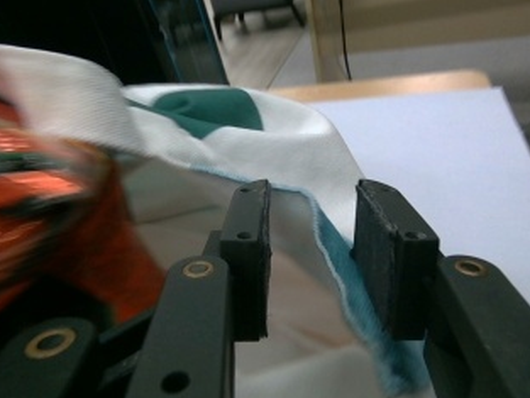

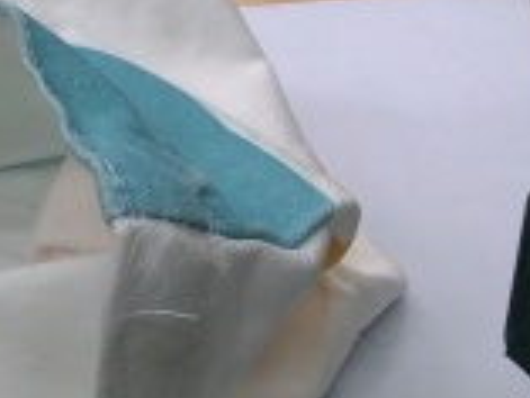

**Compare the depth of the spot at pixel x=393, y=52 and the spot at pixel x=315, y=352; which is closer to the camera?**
the spot at pixel x=315, y=352

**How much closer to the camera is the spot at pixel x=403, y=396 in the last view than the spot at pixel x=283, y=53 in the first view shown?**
239.8 cm

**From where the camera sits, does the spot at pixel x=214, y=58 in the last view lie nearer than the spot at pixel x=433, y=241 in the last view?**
yes

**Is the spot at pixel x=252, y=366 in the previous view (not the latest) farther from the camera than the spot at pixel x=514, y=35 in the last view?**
no

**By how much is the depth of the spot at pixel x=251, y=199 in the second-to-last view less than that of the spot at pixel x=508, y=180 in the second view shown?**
20.0 cm

